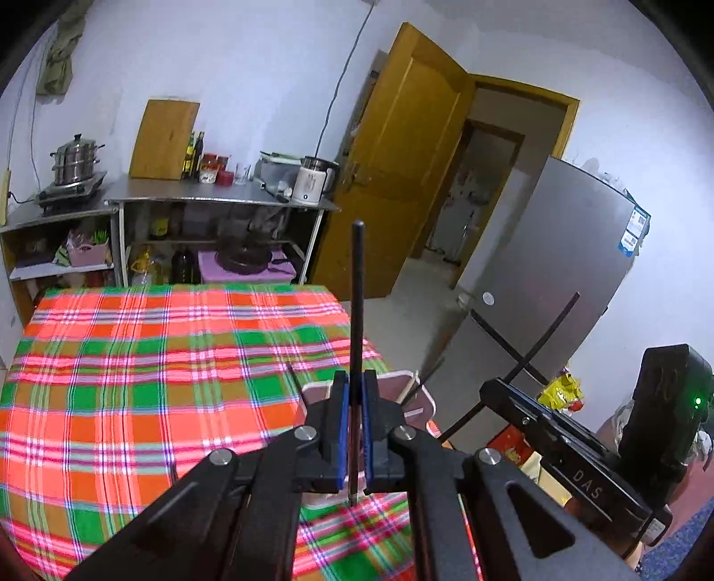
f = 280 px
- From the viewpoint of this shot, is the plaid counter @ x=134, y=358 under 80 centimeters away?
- Yes.
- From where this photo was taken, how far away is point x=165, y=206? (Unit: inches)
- About 44.4 inches.
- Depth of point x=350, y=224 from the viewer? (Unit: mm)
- About 1624 millimeters.
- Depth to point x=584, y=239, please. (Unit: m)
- About 0.705 meters.
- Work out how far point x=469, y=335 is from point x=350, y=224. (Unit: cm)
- About 95.7 centimeters.
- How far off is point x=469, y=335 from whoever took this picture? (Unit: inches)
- About 44.8 inches.
